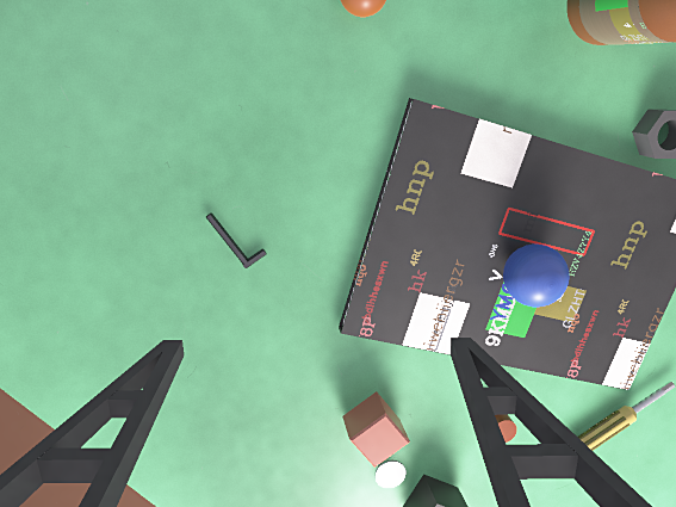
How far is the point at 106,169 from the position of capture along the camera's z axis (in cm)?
37.2

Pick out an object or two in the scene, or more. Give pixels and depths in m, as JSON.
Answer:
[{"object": "coin", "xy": [390, 474], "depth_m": 0.474}, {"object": "hex key", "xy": [233, 243], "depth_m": 0.394}, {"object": "bottle", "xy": [646, 5], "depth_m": 0.313}, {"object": "nut", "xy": [674, 137], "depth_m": 0.419}, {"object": "book", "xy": [506, 205], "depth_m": 0.410}, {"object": "block", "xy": [374, 430], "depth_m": 0.423}]

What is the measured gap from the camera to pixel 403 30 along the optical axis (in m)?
0.375

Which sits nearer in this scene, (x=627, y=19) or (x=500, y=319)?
(x=627, y=19)

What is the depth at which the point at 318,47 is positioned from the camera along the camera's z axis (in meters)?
0.370

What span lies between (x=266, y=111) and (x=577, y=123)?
21.4 cm

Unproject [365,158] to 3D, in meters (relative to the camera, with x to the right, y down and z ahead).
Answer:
(0.018, -0.063, 0.396)

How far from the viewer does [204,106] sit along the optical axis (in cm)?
37.0

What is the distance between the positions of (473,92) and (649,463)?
0.363 meters

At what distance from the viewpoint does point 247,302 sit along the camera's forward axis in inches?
16.26

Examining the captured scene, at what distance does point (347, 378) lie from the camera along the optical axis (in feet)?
1.457

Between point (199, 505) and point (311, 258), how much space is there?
213mm

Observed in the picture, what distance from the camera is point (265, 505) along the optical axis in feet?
1.531

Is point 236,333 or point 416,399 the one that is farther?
point 416,399

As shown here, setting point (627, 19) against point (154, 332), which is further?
point (154, 332)

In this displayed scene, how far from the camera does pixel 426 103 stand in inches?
14.95

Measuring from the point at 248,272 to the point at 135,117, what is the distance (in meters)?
0.122

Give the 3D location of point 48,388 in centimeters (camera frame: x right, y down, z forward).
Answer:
(-19.8, 9.2, 40.9)
